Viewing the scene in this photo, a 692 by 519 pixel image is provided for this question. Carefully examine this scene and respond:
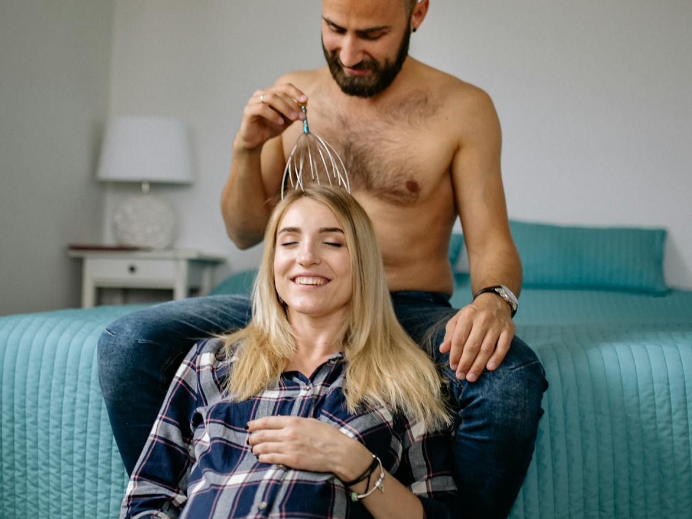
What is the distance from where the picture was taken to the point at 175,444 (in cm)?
124

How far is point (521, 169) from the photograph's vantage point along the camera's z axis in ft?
11.5

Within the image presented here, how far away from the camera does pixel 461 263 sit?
325 cm

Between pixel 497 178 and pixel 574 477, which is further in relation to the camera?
pixel 497 178

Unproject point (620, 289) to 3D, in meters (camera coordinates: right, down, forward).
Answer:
(0.98, 0.11, 3.11)

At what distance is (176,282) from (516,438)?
7.45ft

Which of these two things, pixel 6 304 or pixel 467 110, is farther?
pixel 6 304

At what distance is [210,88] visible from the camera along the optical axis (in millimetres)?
3745

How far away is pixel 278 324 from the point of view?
1333 mm

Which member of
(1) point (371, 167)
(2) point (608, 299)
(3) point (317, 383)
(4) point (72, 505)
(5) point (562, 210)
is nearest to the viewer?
(3) point (317, 383)

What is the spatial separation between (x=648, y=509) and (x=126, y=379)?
2.76ft

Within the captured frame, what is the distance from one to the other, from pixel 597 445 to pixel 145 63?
3002 mm

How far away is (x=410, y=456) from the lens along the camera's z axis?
4.02 feet

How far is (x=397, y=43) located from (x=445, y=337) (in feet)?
2.33

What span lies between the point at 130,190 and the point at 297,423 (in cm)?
289

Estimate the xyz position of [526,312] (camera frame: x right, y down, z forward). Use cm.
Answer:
(57, 17, 272)

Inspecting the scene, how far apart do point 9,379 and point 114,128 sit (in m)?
2.08

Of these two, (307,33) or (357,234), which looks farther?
(307,33)

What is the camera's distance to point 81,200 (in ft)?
11.8

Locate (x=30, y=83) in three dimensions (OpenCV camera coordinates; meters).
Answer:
(-1.18, -0.66, 3.14)

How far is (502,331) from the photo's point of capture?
1.29m

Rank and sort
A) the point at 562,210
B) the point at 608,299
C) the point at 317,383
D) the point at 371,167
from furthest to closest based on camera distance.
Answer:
1. the point at 562,210
2. the point at 608,299
3. the point at 371,167
4. the point at 317,383

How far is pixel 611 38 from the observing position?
346 centimetres
